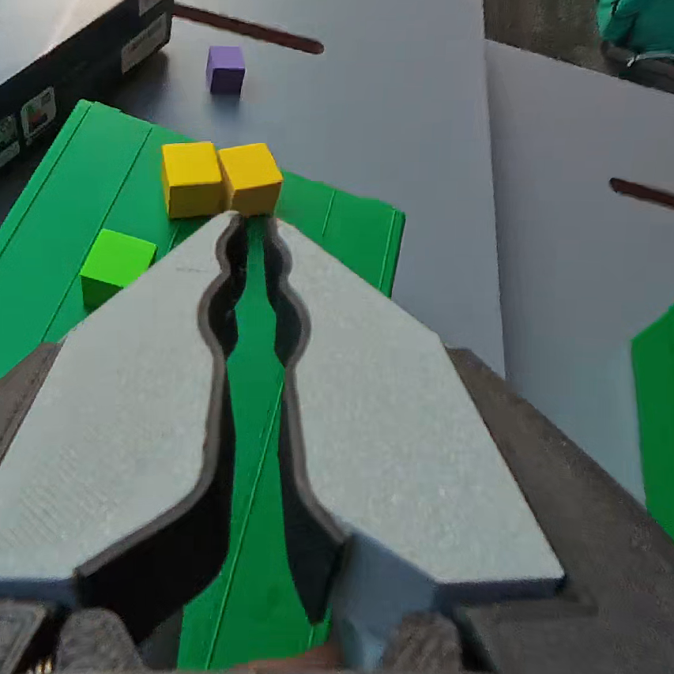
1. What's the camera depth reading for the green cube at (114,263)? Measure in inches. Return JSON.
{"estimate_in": 10}
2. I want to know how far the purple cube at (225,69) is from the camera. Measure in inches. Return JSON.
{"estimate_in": 18}
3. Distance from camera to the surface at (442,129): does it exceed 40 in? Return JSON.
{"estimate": false}
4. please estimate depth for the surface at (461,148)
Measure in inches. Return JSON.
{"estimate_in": 21}
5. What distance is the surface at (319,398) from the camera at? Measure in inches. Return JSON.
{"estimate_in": 3}
